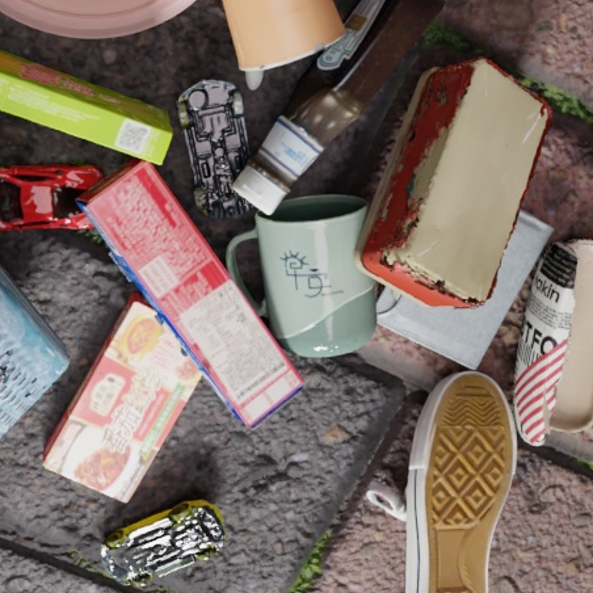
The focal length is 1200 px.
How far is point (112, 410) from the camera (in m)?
0.918
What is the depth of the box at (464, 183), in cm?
85.6
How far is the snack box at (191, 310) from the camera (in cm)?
87.3
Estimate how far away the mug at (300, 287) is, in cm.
89.9
